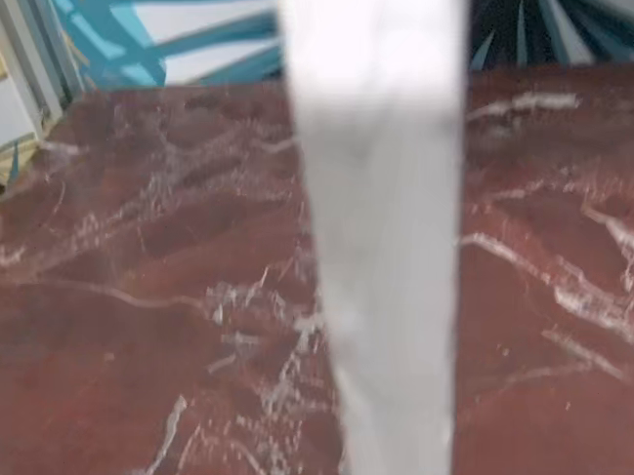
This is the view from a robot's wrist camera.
Q: Does the point at (99,275) sit beyond the 700 millimeters mark from the camera?
A: nope
Q: Compute the depth of the point at (543,177) in camera coordinates. Reply in plain English.
A: I'd say 314 millimeters.
Q: Would you say the point at (275,263) is behind the point at (18,438), depth-wise, from the camera's view?
A: yep
Q: Check whether the point at (605,435) lies at a greater depth than the point at (599,93).
A: nope
Q: Report the depth value at the point at (31,132). Reply in plain English.
A: That's 492 millimeters.
